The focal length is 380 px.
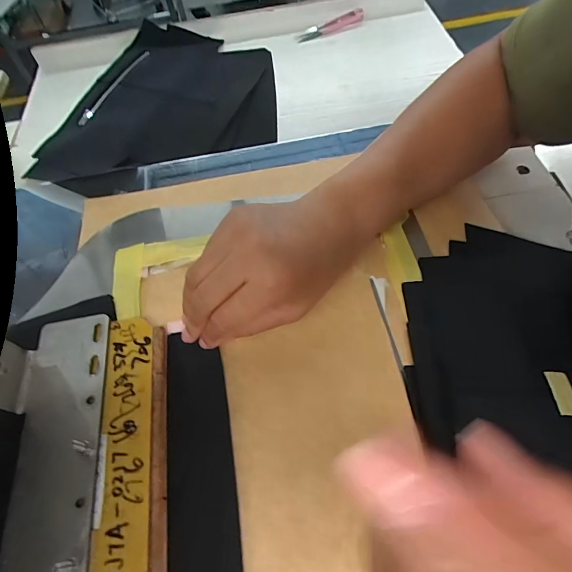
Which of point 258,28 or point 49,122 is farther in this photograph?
point 49,122

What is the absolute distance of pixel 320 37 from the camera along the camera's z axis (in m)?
0.517

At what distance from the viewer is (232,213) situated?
0.248 meters

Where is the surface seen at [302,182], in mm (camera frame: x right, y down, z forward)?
(16, -98, 361)

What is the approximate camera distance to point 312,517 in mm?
220

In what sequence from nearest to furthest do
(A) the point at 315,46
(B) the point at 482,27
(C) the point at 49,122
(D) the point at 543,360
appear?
(D) the point at 543,360 → (A) the point at 315,46 → (C) the point at 49,122 → (B) the point at 482,27

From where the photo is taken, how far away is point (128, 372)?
266 mm

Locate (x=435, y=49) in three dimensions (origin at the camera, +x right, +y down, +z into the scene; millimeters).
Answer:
(190, -300, 482)

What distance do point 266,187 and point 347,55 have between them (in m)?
0.261

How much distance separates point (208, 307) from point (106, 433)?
0.342 ft

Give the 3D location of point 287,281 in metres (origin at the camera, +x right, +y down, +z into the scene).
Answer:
(0.001, -0.003, 0.232)

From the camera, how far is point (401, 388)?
0.820 feet

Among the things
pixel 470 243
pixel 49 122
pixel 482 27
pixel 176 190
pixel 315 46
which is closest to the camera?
pixel 470 243

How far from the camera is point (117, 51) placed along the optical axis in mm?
537

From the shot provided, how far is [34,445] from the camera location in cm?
24.4

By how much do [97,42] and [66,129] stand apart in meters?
0.172

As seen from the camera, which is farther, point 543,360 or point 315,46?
point 315,46

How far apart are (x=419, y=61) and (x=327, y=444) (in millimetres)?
461

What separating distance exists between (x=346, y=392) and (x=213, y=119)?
0.346m

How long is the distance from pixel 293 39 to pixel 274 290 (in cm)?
44.2

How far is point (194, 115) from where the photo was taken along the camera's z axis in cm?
44.4

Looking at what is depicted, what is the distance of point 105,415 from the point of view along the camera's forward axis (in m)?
0.251

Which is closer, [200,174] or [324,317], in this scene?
[324,317]
